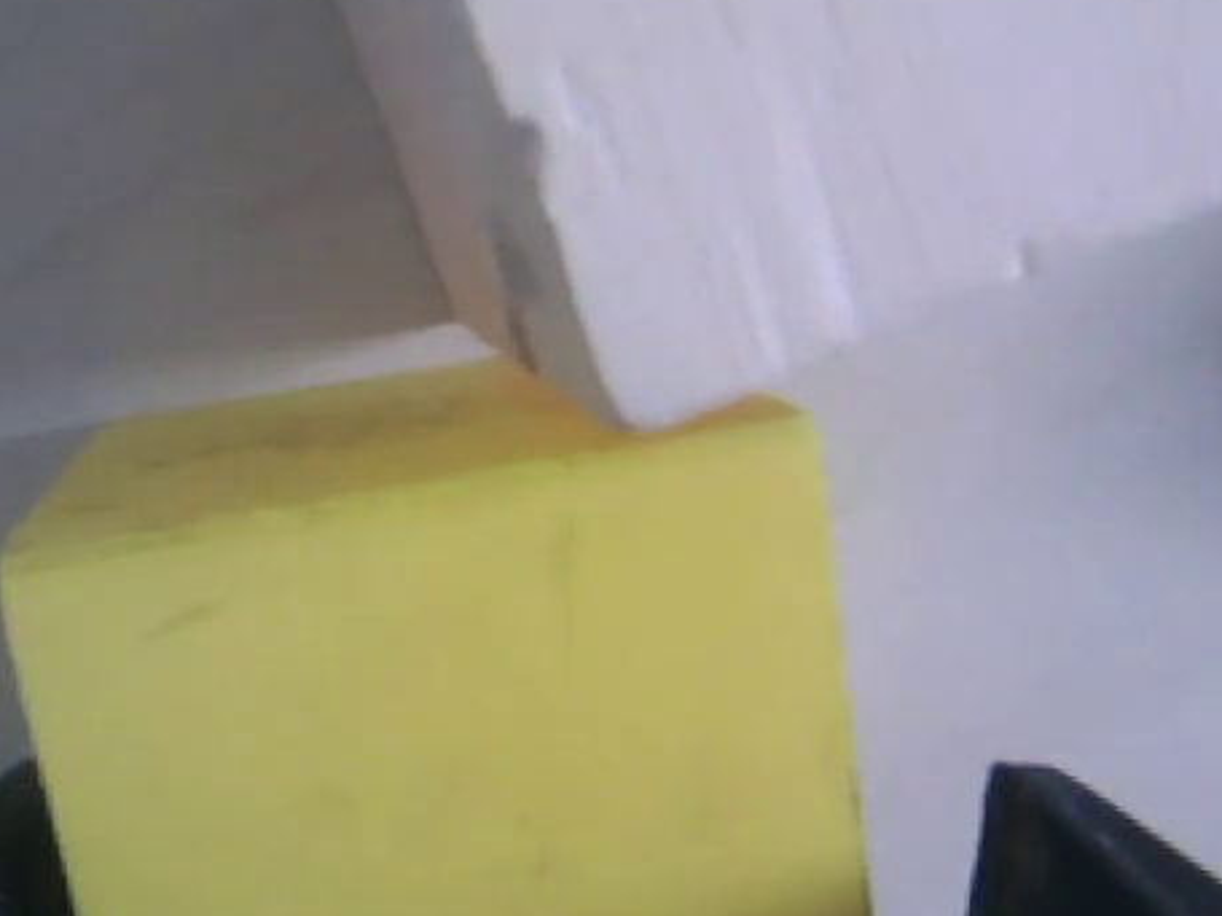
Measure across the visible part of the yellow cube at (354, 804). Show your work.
Actual size ≈ 5.8 cm
Edge pixels: (61, 852), (853, 723)
Apparent size = √((853 - 61)² + (852 - 723)²) = 802 px
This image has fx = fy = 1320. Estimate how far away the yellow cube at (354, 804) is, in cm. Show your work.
Distance = focal length · actual size / apparent size = 1320 · 5.8 / 802 = 9.5 cm
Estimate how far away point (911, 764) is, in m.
0.172
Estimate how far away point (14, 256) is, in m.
0.138
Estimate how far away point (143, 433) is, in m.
0.132
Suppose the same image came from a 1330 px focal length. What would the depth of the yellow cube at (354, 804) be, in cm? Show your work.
Distance = focal length · actual size / apparent size = 1330 · 5.8 / 802 = 9.6 cm
